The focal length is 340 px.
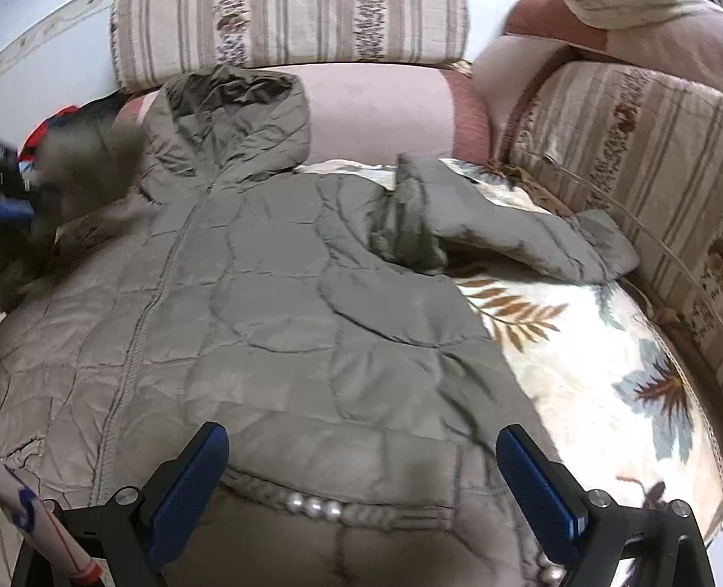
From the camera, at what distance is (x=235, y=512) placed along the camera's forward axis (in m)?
0.129

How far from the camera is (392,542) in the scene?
0.123m

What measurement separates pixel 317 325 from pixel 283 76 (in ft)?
1.533

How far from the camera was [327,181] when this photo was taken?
43.2cm

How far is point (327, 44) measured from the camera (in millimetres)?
533

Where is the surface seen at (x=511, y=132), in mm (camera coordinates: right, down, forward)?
(310, -349, 599)

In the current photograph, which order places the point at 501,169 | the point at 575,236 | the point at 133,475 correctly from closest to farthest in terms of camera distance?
1. the point at 133,475
2. the point at 575,236
3. the point at 501,169

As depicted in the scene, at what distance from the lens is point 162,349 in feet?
0.683

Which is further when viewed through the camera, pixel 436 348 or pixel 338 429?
pixel 436 348

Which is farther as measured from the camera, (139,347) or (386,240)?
(386,240)

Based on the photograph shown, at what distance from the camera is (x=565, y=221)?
1.395 feet

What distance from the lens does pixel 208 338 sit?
0.219 meters

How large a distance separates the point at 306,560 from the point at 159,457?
0.323 feet

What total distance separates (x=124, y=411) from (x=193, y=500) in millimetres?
144

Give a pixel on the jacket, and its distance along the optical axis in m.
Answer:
(259, 335), 0.222 m

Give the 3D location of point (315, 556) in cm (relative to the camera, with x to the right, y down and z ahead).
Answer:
(-2.2, 11.8, 11.7)

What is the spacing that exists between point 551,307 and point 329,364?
246 mm

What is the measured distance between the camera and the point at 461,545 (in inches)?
4.65
